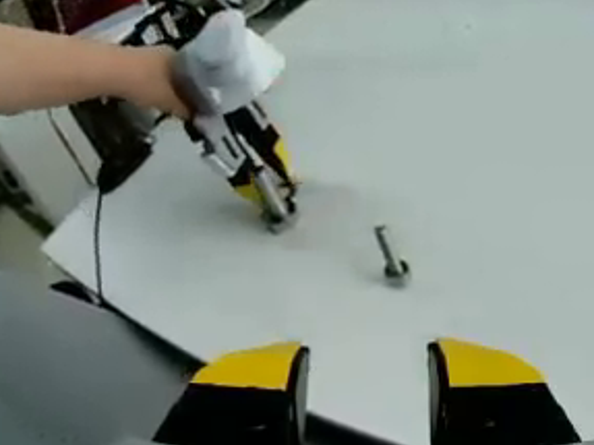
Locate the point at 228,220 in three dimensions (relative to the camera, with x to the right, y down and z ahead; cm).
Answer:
(-7.5, -0.1, 48.0)

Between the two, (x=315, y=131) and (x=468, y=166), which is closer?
(x=468, y=166)

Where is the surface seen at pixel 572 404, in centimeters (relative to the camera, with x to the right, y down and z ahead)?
(15.9, 11.8, 21.1)

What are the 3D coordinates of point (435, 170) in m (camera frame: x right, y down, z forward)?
(0.134, -0.049, 0.408)

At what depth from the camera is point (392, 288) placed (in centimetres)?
33.4

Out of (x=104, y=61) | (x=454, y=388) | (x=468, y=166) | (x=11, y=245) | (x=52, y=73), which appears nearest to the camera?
(x=454, y=388)

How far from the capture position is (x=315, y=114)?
574mm

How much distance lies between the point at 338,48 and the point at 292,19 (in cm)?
30.9

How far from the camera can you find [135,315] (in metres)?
0.427

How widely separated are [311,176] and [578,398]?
34.7 centimetres

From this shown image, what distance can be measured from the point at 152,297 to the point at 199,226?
0.101 metres

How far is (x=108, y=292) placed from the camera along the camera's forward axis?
0.472m

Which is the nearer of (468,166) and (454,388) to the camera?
(454,388)

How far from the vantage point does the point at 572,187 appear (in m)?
0.321

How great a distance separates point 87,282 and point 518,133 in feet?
1.715

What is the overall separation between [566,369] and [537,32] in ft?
1.653

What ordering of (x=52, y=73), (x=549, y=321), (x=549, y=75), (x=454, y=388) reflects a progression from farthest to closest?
(x=549, y=75)
(x=52, y=73)
(x=549, y=321)
(x=454, y=388)

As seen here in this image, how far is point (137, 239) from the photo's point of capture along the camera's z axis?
528mm

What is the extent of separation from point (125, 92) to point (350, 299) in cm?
25.7

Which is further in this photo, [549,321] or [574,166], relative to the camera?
[574,166]

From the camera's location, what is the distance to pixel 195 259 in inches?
17.91

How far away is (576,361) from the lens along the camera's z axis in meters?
0.229

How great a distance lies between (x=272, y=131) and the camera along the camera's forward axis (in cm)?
45.2
